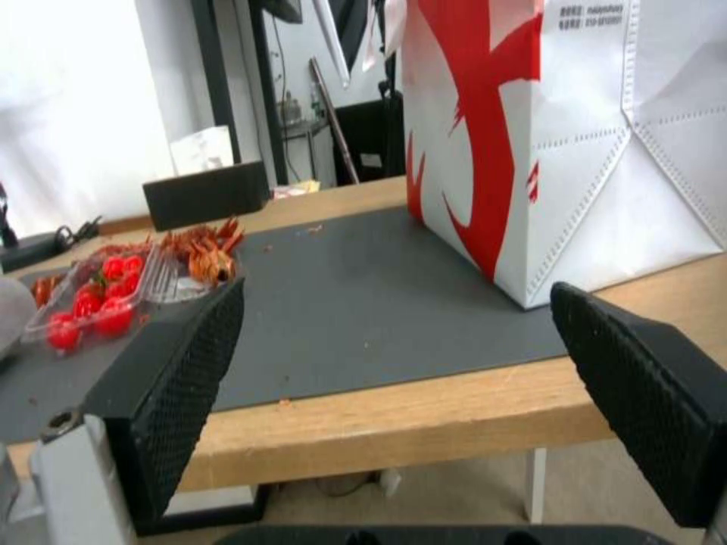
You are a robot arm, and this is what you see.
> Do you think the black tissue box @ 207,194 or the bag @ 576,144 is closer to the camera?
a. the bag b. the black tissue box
a
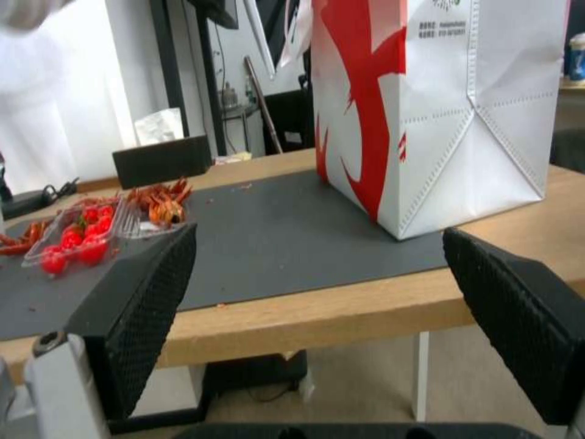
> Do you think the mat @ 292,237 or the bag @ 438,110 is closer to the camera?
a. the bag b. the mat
a
